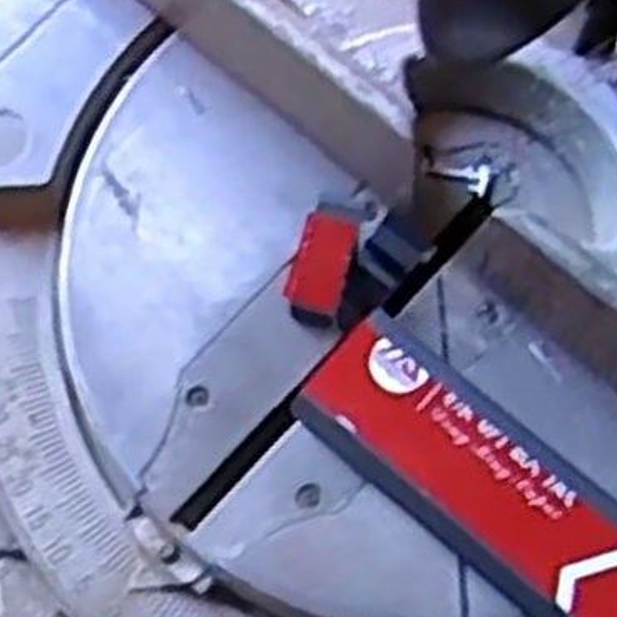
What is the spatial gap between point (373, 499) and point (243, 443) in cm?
5.3

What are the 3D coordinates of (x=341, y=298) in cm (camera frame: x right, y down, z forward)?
(1.2, -0.4, 50.1)

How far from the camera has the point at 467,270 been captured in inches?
20.36

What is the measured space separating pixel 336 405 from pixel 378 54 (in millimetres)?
136

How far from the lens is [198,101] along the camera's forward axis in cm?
54.4

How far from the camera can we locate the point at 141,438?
1.641 ft

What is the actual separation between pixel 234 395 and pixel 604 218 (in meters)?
0.15

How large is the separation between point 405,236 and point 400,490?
10.2 cm

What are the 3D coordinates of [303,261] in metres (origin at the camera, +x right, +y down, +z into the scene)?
(-0.002, -0.017, 0.501)

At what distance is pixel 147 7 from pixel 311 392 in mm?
184

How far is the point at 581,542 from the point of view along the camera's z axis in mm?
462

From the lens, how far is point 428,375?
1.586 feet

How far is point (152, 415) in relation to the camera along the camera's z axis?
1.654 feet

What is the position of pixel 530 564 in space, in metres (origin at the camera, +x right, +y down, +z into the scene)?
(0.076, 0.088, 0.463)

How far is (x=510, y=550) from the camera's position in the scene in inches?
18.32

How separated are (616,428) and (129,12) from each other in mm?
258

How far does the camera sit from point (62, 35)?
551 millimetres

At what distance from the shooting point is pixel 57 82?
21.44 inches
